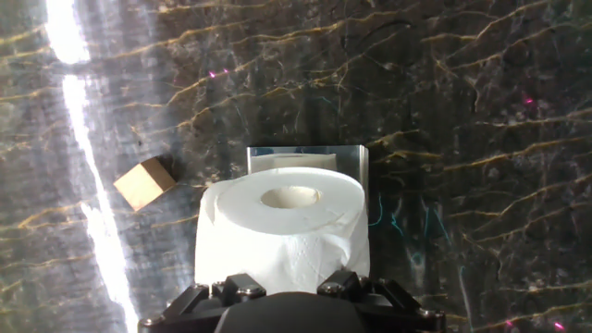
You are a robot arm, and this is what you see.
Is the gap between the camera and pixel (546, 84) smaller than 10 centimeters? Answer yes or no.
no
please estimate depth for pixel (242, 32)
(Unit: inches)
Pixel (242, 32) sits about 13.4 inches away.
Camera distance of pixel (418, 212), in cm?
That's 36.2 centimeters.
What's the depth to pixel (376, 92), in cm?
I'd estimate 34.5 centimeters.
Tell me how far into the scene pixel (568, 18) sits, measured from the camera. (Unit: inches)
Pixel (568, 18) sits about 13.0 inches away.
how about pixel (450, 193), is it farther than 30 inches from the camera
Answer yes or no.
no
